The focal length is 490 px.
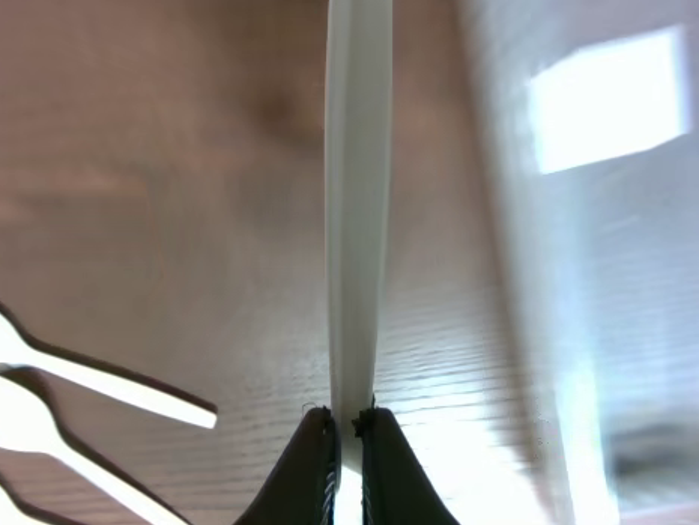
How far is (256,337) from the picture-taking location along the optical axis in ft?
0.792

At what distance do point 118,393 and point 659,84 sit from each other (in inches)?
11.65

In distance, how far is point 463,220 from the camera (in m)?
0.230

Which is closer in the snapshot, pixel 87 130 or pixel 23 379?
pixel 87 130

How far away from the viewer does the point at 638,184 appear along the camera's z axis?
225 millimetres

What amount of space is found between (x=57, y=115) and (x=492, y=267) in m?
0.216

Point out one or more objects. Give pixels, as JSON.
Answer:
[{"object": "white spoon", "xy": [358, 202]}]

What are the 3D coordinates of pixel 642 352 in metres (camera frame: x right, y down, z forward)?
(0.143, 0.044, 0.240)

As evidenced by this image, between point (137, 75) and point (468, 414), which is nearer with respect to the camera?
point (137, 75)

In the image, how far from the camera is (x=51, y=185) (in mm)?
229

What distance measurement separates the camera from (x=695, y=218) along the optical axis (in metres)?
0.227

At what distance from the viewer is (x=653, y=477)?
252 mm

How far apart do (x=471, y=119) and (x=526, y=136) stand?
26mm

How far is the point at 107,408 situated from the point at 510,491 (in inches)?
8.42

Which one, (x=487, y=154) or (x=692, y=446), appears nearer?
(x=487, y=154)

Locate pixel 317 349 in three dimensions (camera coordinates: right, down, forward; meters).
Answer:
(-0.016, 0.043, 0.243)

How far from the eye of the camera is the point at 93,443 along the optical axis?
0.828ft

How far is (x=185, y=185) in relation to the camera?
0.228 m
